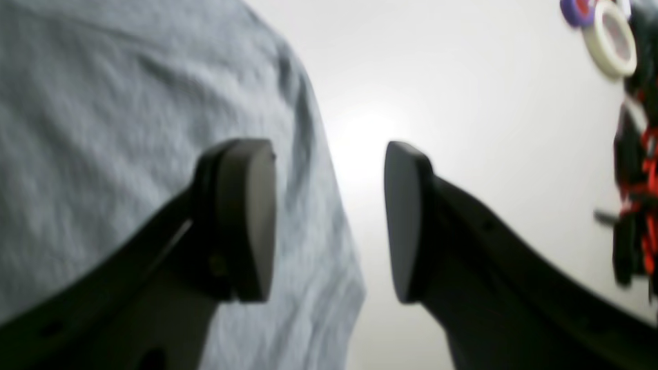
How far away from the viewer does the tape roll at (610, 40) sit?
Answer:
57.6 cm.
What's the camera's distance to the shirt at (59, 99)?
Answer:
Roughly 17.9 cm from the viewpoint.
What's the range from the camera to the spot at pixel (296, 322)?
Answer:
22.2 cm or so.
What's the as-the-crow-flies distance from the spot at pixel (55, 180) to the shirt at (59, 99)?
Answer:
Looks like 4.0 cm.
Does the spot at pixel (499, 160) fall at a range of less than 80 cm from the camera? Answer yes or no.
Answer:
Yes
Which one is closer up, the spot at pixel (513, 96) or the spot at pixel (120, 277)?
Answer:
That would be the spot at pixel (120, 277).
